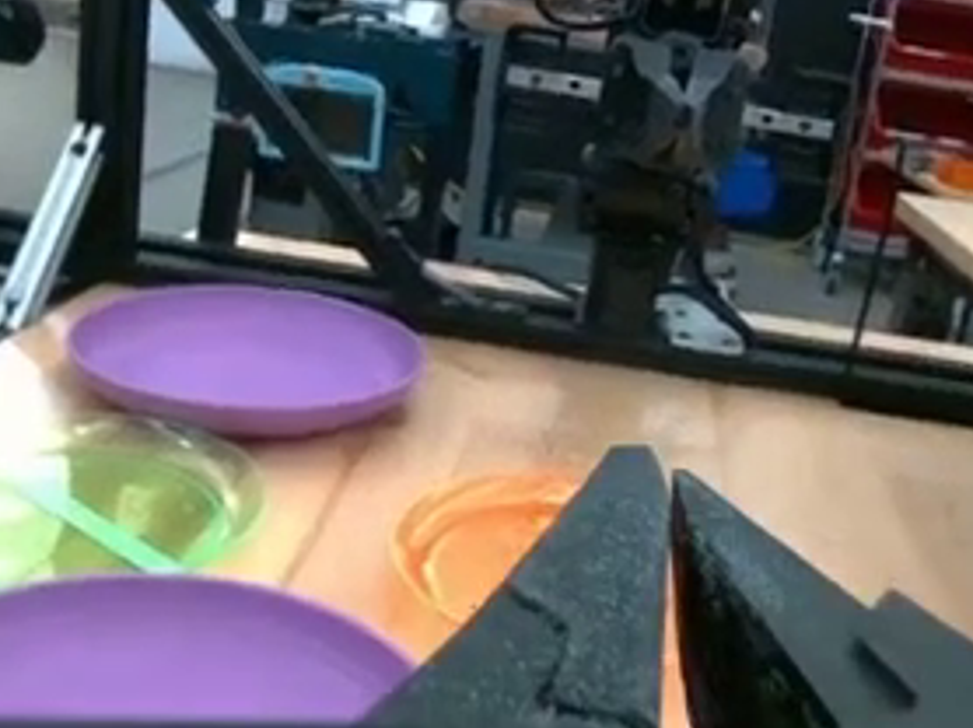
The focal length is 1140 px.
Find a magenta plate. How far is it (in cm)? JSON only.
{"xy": [264, 362], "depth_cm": 65.0}
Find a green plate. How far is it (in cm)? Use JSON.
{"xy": [124, 498], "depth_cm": 48.9}
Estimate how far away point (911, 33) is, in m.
4.019
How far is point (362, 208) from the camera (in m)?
0.749
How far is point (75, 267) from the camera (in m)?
0.743
